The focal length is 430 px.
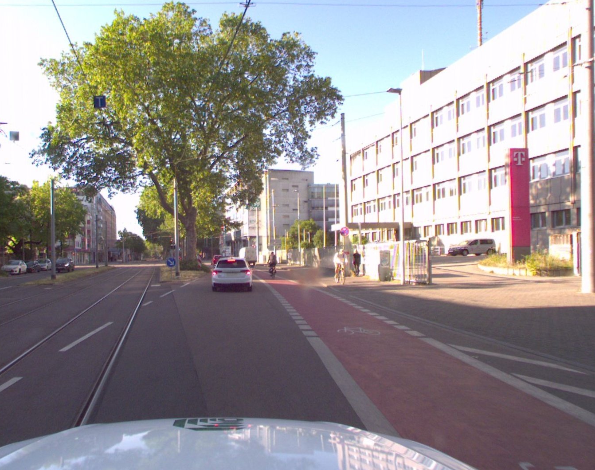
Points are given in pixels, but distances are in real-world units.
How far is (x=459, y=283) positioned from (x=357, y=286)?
4.25m

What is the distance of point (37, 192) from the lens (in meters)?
53.2

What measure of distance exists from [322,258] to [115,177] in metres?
20.5

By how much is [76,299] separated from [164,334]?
8.53 meters

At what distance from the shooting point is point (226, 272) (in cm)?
1729

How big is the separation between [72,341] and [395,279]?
695 inches

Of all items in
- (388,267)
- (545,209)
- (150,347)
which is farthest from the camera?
(545,209)

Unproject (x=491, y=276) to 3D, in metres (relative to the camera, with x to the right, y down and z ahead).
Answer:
(8.76, 2.03, 22.95)

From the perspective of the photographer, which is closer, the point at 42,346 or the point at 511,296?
the point at 42,346

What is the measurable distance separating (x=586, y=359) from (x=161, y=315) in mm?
8206

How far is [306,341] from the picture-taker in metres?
7.61

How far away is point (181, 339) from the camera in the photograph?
24.6 feet

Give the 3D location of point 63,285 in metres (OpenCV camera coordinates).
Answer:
(-13.06, 2.77, 21.62)

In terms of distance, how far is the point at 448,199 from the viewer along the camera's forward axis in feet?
193

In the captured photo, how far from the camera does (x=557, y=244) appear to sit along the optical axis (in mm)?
26680

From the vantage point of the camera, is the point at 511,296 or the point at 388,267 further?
the point at 388,267

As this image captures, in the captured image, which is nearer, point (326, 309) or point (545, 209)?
point (326, 309)

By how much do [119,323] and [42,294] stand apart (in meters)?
9.95

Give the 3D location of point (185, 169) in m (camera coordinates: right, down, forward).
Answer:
(-8.60, -4.85, 31.43)

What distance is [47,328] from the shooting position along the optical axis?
834cm

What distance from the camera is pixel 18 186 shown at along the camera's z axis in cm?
5002

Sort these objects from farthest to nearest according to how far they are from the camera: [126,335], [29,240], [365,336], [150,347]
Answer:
1. [29,240]
2. [365,336]
3. [126,335]
4. [150,347]

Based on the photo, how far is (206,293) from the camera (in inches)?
661
